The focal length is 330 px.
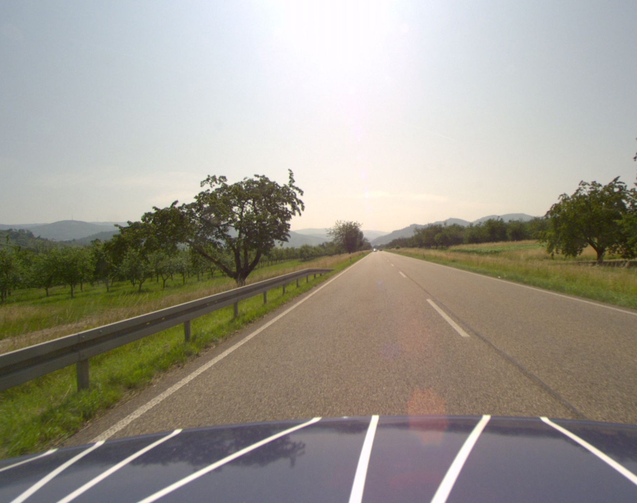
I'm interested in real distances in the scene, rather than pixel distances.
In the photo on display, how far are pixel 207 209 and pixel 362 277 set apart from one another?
8.65 meters

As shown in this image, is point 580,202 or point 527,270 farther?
point 580,202

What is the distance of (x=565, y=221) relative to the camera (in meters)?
26.8

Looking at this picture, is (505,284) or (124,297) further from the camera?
(124,297)

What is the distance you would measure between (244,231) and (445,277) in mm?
10683

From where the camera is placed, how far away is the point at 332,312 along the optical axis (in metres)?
8.96

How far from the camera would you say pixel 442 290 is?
11.9 m

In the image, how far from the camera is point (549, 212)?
27792mm

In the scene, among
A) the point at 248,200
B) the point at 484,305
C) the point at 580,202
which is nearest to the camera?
the point at 484,305

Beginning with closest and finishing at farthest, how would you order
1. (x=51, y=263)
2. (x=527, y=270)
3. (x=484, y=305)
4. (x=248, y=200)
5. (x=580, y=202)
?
(x=484, y=305), (x=527, y=270), (x=248, y=200), (x=580, y=202), (x=51, y=263)

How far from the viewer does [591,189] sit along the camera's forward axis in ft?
85.2

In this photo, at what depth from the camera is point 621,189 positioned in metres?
24.3

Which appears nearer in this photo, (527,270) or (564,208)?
(527,270)

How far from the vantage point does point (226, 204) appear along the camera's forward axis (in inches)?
720

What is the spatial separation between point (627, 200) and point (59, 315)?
42469mm

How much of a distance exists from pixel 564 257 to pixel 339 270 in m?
26.9

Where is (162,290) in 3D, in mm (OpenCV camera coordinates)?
(-13961, 3662, 33371)

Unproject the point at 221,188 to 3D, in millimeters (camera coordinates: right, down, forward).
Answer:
(-5216, -3537, 19779)

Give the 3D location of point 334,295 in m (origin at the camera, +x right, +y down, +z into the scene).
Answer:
(0.68, 1.65, 12.22)

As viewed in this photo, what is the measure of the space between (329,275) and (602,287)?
545 inches

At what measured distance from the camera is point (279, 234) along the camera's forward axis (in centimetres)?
2035

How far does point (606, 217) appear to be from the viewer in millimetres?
23833

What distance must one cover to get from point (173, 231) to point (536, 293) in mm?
17528
